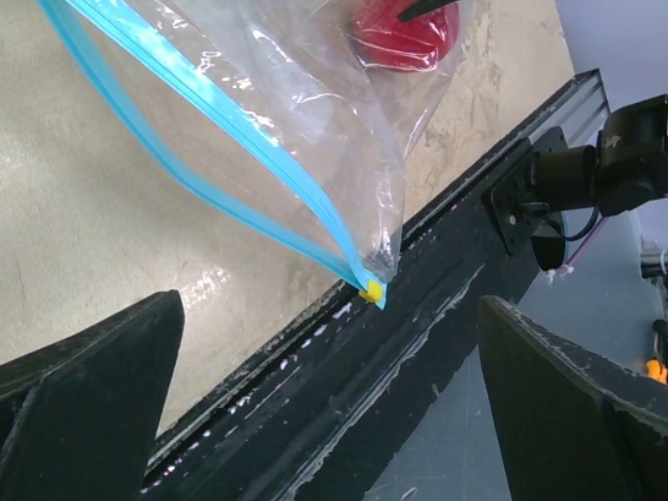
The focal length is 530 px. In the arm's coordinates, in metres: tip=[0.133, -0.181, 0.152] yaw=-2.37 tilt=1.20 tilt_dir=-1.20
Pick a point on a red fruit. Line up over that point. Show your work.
Red fruit: pixel (406, 47)
Going straight down, the gripper lands at: (121, 307)
Gap right in the picture ≈ 0.160 m
Gap up in the picture ≈ 0.177 m
Picture right, in the arm's axes = (cos(yaw), sin(yaw)) = (cos(-2.37), sin(-2.37)) = (-0.717, -0.697)
Picture up, in the arm's axes = (-sin(yaw), cos(yaw)) = (0.697, -0.717)
Move = gap right * picture right + gap up * picture up = 0.160 * (-0.717, -0.697) + 0.177 * (0.697, -0.717) = (0.009, -0.238) m
Target = tip + move = (0.133, -0.181) + (0.009, -0.238) = (0.142, -0.419) m
Length of the move = sqrt(0.009^2 + (-0.238)^2) = 0.238 m
Lined up before moving (within 0.02 m)? 0.238 >= 0.02, so no
